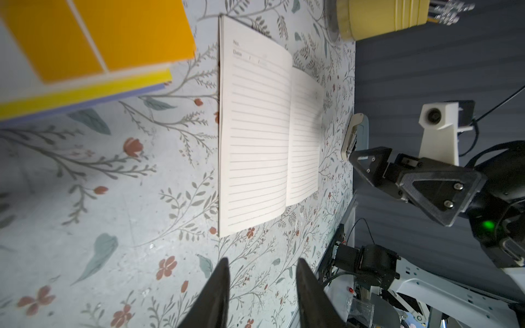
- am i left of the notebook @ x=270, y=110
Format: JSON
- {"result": true}
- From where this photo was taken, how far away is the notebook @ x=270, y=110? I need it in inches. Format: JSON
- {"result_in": 9.5}
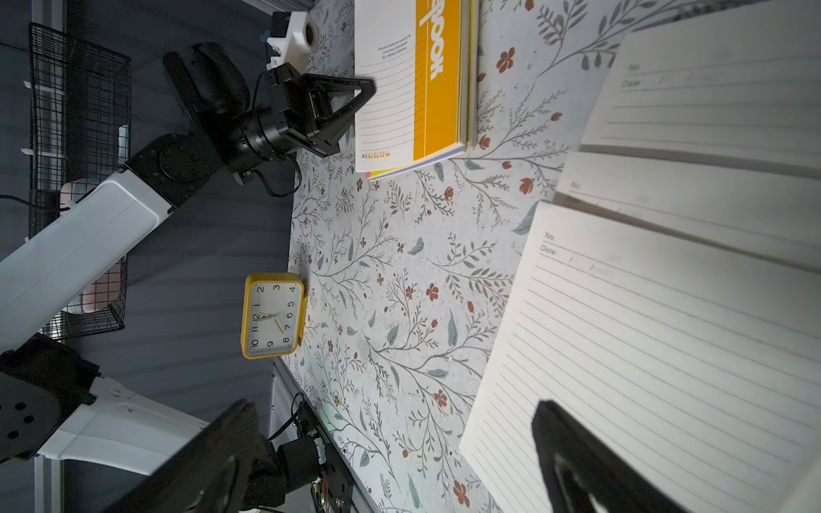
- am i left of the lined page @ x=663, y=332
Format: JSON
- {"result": true}
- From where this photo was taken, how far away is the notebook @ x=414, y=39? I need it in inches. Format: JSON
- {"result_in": 11.2}
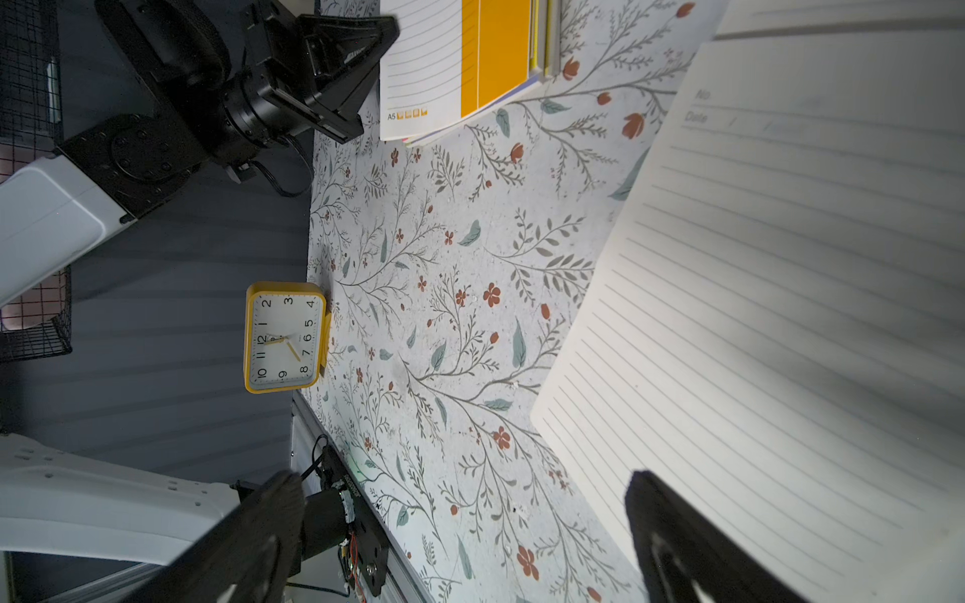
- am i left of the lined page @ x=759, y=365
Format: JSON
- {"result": true}
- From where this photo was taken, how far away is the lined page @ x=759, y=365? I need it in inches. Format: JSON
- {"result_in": 5.4}
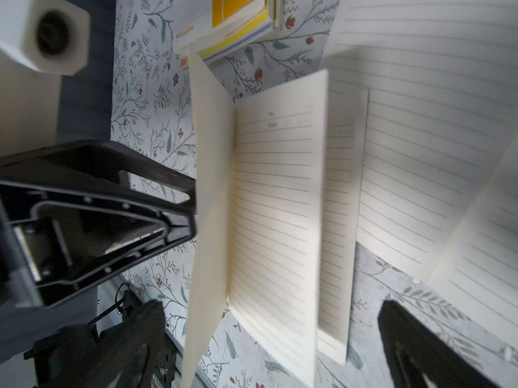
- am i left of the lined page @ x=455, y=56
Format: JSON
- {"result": true}
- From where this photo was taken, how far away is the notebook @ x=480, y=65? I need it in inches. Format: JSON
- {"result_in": 5.2}
